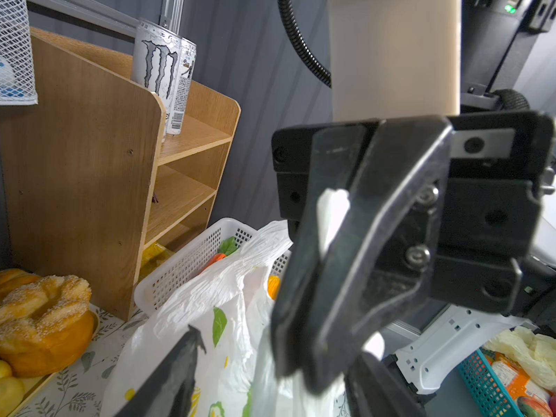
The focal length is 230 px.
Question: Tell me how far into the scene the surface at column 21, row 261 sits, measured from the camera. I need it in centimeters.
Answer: about 44 centimeters

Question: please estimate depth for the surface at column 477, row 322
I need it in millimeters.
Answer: about 352 millimeters

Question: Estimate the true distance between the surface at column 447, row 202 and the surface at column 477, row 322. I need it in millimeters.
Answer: about 377 millimeters

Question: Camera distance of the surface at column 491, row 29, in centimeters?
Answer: about 12 centimeters

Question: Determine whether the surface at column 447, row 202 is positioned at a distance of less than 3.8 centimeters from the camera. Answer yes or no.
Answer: no

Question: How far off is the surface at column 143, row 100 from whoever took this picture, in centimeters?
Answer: about 29 centimeters

